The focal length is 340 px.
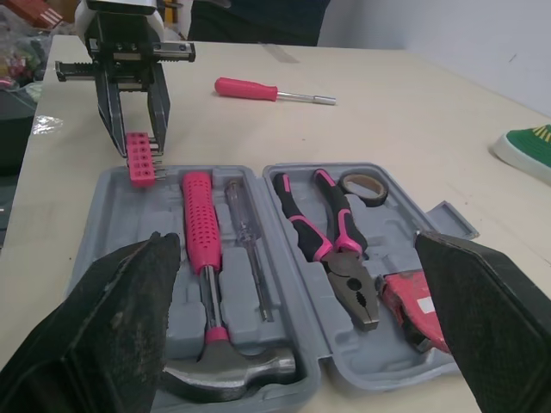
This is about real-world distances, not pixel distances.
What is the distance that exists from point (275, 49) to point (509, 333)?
2.464ft

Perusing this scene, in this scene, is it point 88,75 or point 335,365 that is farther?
point 88,75

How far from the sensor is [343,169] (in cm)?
31.9

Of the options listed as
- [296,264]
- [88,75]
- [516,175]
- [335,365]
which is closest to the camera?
[335,365]

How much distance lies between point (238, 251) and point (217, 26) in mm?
812

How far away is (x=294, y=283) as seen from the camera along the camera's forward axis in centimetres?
20.1

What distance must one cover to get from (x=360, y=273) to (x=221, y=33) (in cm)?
83.1

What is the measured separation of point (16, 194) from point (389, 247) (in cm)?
28.2

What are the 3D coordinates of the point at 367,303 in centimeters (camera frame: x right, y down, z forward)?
(5.3, 5.5, 19.5)

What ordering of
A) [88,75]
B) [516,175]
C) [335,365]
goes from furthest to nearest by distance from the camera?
[516,175], [88,75], [335,365]

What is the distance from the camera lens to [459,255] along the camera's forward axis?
7.7 centimetres

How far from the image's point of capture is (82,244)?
20.0 cm

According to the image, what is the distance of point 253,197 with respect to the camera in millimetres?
259

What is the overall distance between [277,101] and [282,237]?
299 millimetres

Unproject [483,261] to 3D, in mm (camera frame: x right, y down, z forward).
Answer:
(44, 11, 70)

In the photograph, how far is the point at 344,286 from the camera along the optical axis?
0.203 m

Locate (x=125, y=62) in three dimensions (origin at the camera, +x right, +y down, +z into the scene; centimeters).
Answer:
(-11.7, -11.4, 26.2)

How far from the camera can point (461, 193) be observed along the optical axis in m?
0.349

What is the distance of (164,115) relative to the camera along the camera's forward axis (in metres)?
0.269

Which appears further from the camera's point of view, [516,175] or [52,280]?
[516,175]

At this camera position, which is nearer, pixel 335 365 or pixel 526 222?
pixel 335 365

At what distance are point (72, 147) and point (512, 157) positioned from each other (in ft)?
1.684

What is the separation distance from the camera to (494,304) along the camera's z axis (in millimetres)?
64
